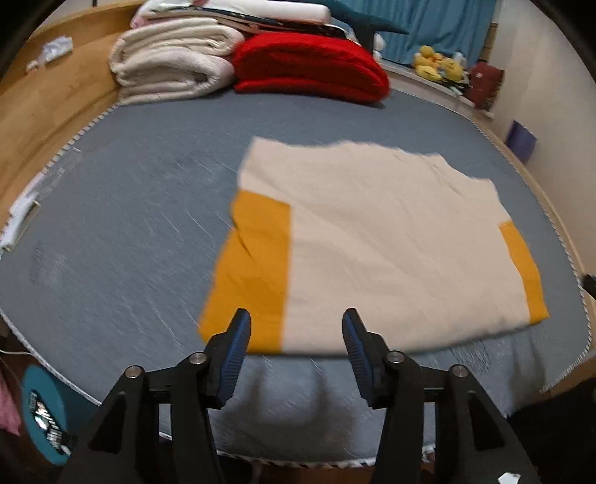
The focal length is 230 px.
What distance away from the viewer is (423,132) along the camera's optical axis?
25.59 inches

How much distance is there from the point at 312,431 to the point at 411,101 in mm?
1353

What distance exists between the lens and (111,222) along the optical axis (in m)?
0.308

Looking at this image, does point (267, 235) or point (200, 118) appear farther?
point (200, 118)

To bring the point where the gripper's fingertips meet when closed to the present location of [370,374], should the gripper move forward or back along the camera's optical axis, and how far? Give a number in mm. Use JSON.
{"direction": "back", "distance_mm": 58}

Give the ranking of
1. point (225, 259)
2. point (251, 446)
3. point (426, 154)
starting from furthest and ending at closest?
point (426, 154) > point (225, 259) > point (251, 446)

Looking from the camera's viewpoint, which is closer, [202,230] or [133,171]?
[202,230]

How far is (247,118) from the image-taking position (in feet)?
1.793

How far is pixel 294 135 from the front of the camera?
0.503 metres

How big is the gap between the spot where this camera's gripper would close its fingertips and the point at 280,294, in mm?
119

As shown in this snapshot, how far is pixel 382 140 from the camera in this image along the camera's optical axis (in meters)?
0.543

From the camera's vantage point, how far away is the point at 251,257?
275 mm

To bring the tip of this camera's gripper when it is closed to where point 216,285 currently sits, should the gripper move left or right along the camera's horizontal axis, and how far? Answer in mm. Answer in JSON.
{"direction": "left", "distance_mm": 91}

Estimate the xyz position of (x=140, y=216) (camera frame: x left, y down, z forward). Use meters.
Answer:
(0.262, -0.062, 0.321)

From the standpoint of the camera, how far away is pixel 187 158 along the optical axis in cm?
41.9

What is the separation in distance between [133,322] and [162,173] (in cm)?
30.2

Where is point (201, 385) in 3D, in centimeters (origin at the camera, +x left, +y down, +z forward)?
(3.3, 4.6, 6.7)

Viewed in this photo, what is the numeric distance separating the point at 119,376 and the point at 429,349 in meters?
0.374

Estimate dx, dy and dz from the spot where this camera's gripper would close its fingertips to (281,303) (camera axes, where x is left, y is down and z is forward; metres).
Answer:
(0.016, 0.019, 0.111)

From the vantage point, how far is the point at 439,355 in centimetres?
23.8

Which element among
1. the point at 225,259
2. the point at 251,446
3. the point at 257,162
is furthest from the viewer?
the point at 257,162

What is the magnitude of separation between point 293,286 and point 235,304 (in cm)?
6.7

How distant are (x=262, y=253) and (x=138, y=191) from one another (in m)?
0.296

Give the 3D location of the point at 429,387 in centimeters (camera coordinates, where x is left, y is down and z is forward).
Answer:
(-4.9, 4.9, 6.3)

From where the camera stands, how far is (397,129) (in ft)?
2.024

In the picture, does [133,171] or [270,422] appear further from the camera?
[133,171]

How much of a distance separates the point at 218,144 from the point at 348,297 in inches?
16.70
